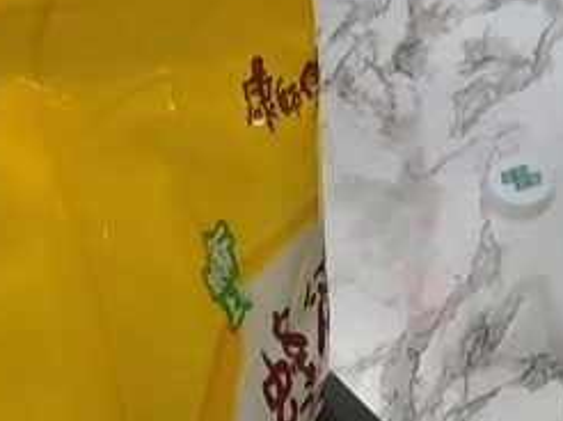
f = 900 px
width (the white cap @ [518, 181]) (inches) ... 1.2
